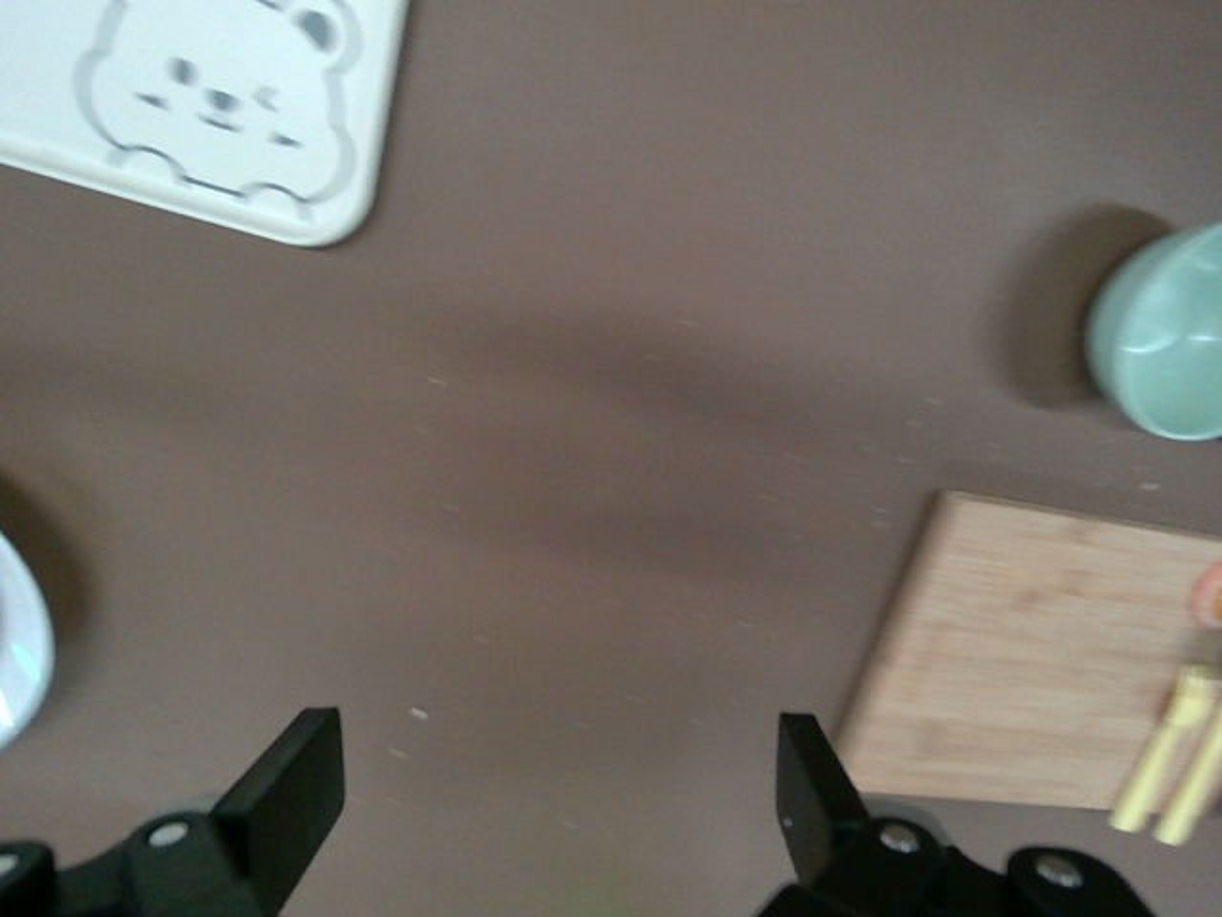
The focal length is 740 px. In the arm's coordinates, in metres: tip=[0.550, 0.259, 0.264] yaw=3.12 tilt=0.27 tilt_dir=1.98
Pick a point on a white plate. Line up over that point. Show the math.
White plate: pixel (27, 644)
Spot straight below the gripper: (535, 401)
Gap right in the image ≈ -0.283 m
Gap up in the image ≈ -0.116 m
Image right, in the arm's axes = (cos(yaw), sin(yaw)) = (cos(3.12), sin(3.12)) = (-1.000, 0.022)
Image up, in the arm's axes = (-sin(yaw), cos(yaw)) = (-0.022, -1.000)
Move = gap right · image right + gap up · image up = -0.283 · (-1.000, 0.022) + (-0.116) · (-0.022, -1.000) = (0.286, 0.110) m
Goal = tip + move = (0.550, 0.259) + (0.286, 0.110) = (0.836, 0.369) m
Distance to move = √(0.286² + 0.110²) = 0.306 m
Lined up before moving (within 0.02 m)? 0.306 ≥ 0.02, so no
